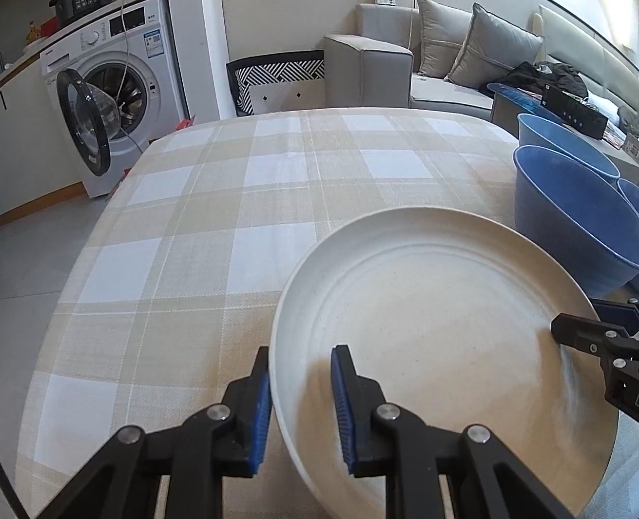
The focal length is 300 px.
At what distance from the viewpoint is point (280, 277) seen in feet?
0.74

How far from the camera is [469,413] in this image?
117mm

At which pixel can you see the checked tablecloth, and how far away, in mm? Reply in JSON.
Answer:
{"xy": [219, 207], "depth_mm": 292}

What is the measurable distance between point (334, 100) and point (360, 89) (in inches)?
17.72

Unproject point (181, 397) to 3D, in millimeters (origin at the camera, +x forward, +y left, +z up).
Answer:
(154, 84, -83)

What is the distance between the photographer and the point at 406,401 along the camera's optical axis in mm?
123

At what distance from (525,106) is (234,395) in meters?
0.89

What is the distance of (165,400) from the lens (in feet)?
0.50

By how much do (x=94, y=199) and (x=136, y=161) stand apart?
1.181 ft

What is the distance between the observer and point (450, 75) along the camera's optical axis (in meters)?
1.17

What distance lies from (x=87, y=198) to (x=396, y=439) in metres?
1.70

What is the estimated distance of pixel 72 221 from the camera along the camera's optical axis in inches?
41.74

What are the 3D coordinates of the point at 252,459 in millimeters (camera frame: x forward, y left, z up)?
(60, 16, -49)

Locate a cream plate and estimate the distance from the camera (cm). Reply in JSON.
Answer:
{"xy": [434, 329], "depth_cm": 14.8}

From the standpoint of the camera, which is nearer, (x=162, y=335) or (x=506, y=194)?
(x=162, y=335)

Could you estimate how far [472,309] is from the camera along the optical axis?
0.16 m

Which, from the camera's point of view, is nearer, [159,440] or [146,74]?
[159,440]

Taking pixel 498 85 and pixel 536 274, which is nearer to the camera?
pixel 536 274

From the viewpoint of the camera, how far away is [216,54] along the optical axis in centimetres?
101.8
